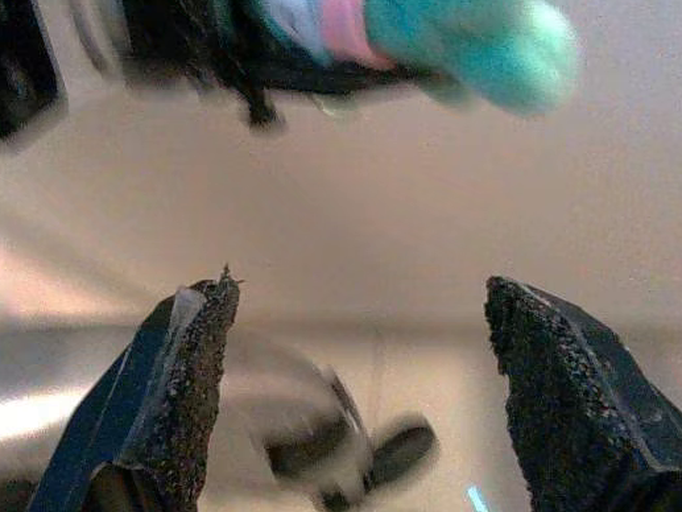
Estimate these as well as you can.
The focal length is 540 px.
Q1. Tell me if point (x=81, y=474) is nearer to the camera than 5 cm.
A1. No.

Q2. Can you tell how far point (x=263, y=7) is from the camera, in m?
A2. 0.144 m.

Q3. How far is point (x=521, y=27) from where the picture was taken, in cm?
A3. 11.8 cm.

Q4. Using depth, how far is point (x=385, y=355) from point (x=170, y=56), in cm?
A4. 73.7 cm.

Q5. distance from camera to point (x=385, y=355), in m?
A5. 0.846 m.

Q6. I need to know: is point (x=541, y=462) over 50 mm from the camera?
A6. Yes.

